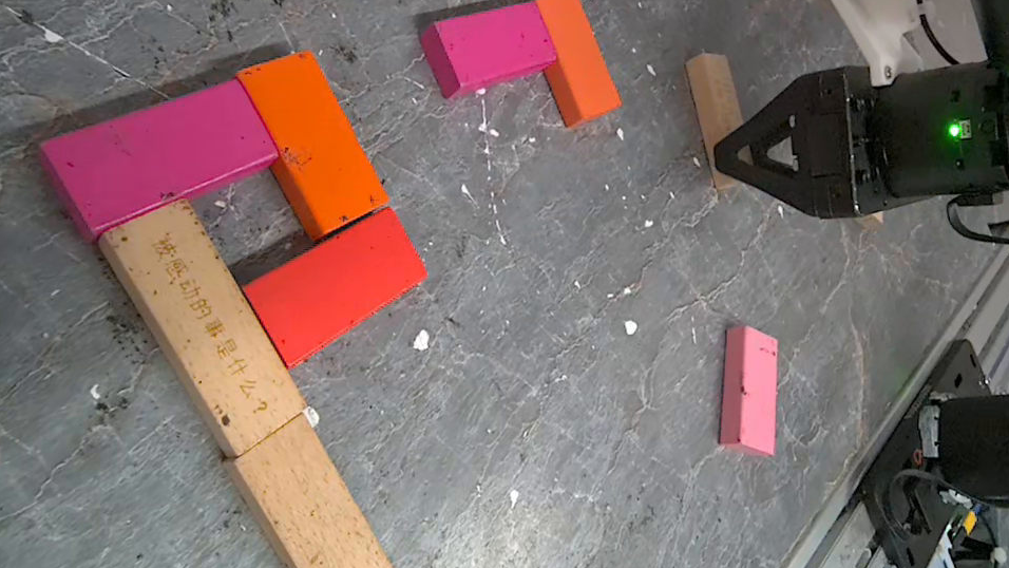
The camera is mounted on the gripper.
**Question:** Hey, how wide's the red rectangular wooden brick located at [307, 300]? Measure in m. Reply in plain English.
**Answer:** 0.029 m, roughly.

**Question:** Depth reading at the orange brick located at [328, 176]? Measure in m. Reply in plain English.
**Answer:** About 0.251 m from the camera.

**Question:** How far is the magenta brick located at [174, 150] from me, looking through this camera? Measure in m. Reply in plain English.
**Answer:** Estimated at 0.221 m.

